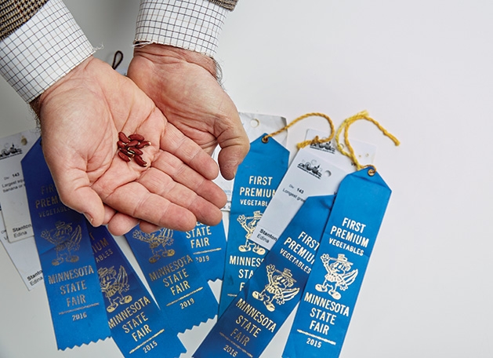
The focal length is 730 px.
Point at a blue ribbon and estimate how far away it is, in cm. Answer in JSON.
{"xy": [64, 259], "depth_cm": 71.6}
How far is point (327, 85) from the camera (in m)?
0.746
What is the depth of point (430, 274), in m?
0.731
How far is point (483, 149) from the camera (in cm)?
74.1
